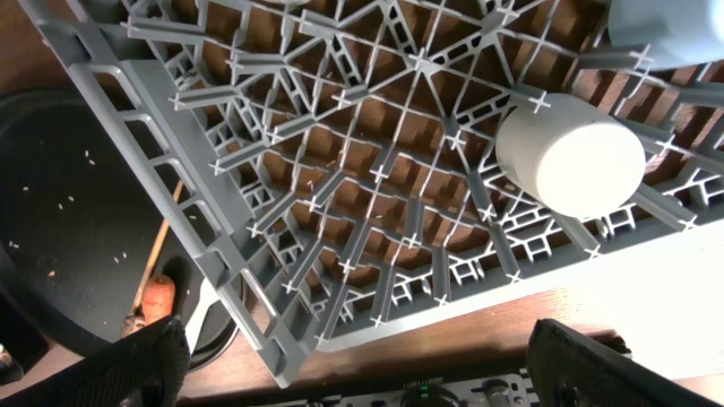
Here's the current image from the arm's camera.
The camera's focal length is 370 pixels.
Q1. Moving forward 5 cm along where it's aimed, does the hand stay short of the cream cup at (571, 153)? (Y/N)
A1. Y

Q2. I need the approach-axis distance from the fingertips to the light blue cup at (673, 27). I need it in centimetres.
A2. About 14.7 cm.

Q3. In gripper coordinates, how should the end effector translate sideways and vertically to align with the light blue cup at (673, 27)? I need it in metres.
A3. Go 0.169 m to the right and 0.076 m up.

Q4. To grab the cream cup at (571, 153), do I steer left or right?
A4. Right!

